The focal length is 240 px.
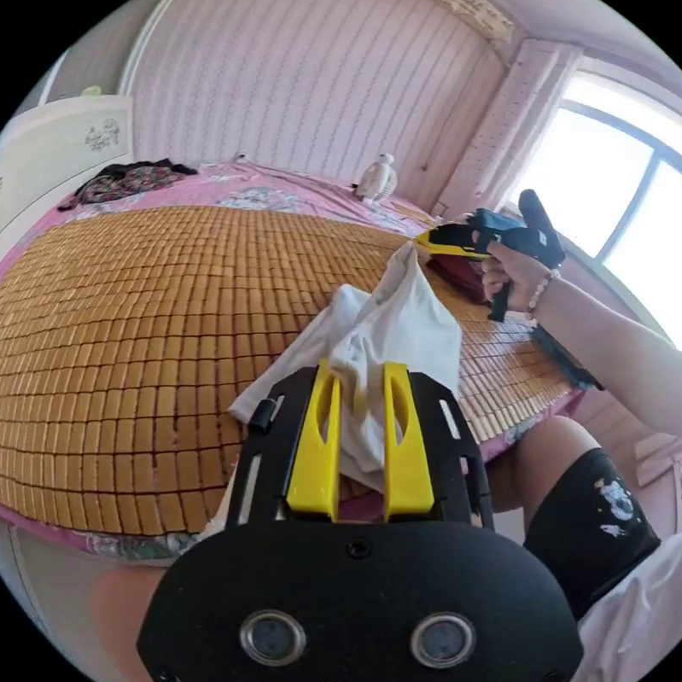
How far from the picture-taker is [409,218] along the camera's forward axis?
4.725ft

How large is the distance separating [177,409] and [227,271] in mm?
322

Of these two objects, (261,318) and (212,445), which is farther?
(261,318)

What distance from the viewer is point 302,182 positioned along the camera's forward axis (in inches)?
54.17

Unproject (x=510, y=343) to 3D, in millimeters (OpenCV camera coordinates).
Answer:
(522, 1, 625)

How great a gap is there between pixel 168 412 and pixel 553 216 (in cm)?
253.6

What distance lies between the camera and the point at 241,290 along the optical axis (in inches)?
17.28

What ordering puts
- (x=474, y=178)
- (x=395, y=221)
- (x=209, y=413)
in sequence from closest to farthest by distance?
(x=209, y=413) → (x=395, y=221) → (x=474, y=178)

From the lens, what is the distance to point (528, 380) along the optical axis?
0.513 m

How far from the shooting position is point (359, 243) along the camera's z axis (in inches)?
31.25

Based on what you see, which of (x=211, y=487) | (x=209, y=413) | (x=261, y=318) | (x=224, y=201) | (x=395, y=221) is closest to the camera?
(x=211, y=487)

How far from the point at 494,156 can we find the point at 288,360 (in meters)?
2.423

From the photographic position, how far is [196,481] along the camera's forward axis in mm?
201

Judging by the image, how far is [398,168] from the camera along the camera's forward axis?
1916 millimetres

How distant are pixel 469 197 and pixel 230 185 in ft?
6.734

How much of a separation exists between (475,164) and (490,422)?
2.511 meters

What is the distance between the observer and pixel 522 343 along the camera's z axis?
0.656 meters

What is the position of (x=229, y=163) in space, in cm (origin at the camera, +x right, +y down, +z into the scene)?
(-87.1, -133.2, 143.5)

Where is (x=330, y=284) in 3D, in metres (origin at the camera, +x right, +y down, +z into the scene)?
(-0.025, -0.131, 0.553)

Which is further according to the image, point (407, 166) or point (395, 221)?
point (407, 166)

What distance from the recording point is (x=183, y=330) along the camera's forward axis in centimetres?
33.2

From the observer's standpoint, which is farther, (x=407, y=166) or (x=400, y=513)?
(x=407, y=166)

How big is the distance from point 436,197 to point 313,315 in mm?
2521
